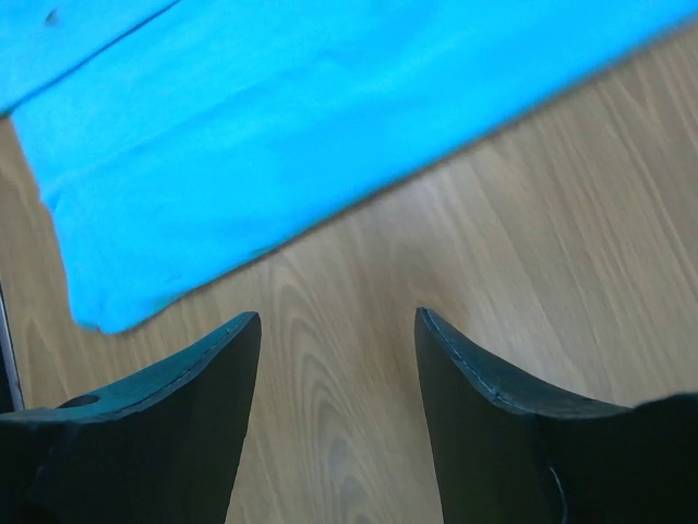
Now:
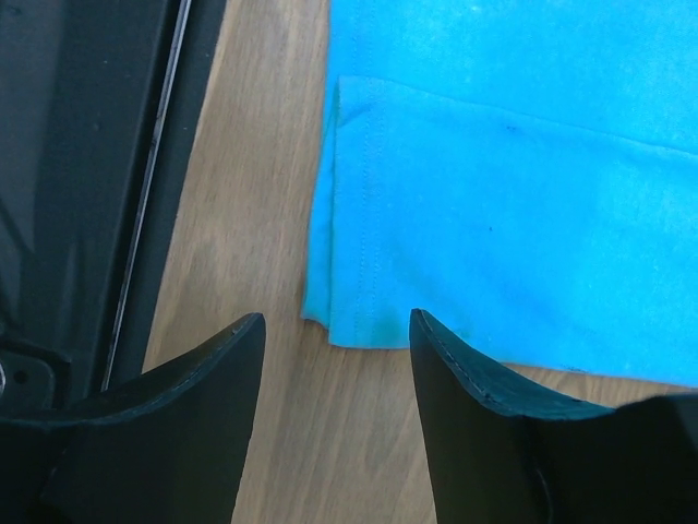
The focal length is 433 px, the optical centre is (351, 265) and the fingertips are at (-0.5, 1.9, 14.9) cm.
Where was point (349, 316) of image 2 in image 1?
[109, 309]
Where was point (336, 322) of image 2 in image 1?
[100, 318]
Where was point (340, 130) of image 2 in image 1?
[54, 213]
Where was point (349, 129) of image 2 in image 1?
[58, 209]
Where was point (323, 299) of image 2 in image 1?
[85, 309]
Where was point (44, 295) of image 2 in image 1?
out of view
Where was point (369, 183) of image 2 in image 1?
[84, 229]
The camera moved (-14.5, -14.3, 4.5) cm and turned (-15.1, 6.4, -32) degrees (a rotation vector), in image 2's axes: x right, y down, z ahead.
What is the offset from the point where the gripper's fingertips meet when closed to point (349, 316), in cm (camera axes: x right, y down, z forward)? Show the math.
Same point in image 1: (109, 309)
Lens distortion: small
With the camera's turn undone = (109, 309) rotated by (15.1, -6.4, 32) degrees = (77, 31)
Shift in y = 31 - 316 = -285 px
Pixels from centre = 31 - 265 = -234 px
Depth = (focal length × move down - pixels from centre × move ahead) / shift = (433 × (-14.3) - (-234) × 4.5) / (-285) = (-6191.9 - (-1053)) / (-285) = -5138.9 / (-285) = 18.0 cm
Right of the camera = (x - centre x) × depth / focal length = (349 - 351) × 18.0 / 433 = -0.1 cm
Down from the camera = (y - centre y) × depth / focal length = (316 - 265) × 18.0 / 433 = 2.1 cm
From the fingertips = (right, down, depth) - fingertips = (-0.1, 2.1, 18.0) - (-0.5, 1.9, 14.9) = (0.4, 0.2, 3.1) cm
If I closed now, would that point be between the fingertips? no
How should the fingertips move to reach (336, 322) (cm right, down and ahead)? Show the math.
Same point in image 1: (100, 318)
Lens distortion: small
With the camera's turn undone = (100, 318) rotated by (15.1, -6.4, 32) degrees = (63, 34)
Shift in y = 34 - 322 = -288 px
Pixels from centre = 34 - 265 = -231 px
Depth = (focal length × move down - pixels from centre × move ahead) / shift = (433 × (-14.3) - (-231) × 4.5) / (-288) = (-6191.9 - (-1039.5)) / (-288) = -5152.4 / (-288) = 17.9 cm
Right of the camera = (x - centre x) × depth / focal length = (336 - 351) × 17.9 / 433 = -0.6 cm
Down from the camera = (y - centre y) × depth / focal length = (322 - 265) × 17.9 / 433 = 2.4 cm
From the fingertips = (right, down, depth) - fingertips = (-0.6, 2.4, 17.9) - (-0.5, 1.9, 14.9) = (-0.1, 0.5, 3.0) cm
If I closed now, would that point be between the fingertips? no
